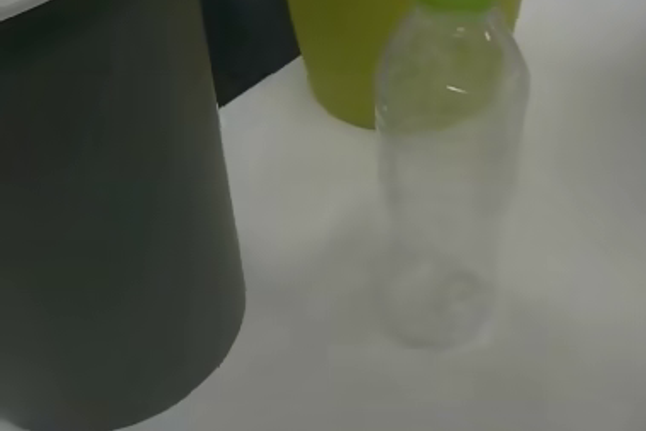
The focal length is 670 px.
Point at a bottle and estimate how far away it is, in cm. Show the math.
Location: (447, 155)
Edges: (379, 145), (519, 145)
Apparent span = 519 - 379 = 140 px
Physical span ~ 6.0 cm
Distance = focal length * physical span / apparent span = 670 * 6.0 / 140 = 28.7 cm
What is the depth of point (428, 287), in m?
0.35
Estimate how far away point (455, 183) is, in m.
0.28
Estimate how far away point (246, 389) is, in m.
0.36
